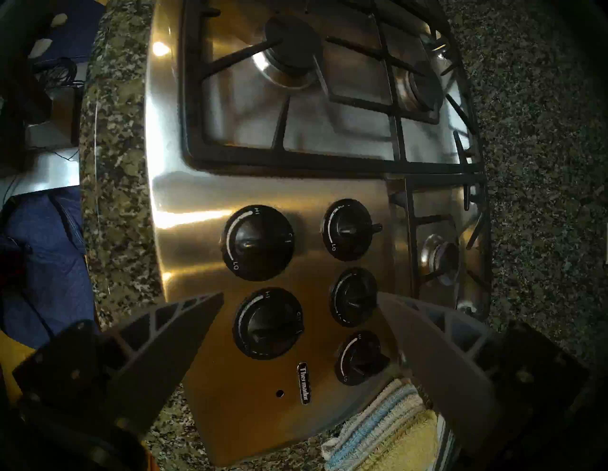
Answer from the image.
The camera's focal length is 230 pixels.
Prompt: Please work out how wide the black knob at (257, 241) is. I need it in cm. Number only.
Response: 6.5

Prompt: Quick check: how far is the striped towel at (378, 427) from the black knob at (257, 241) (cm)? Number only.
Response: 25.3

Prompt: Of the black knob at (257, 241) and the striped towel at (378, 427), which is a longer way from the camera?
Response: striped towel

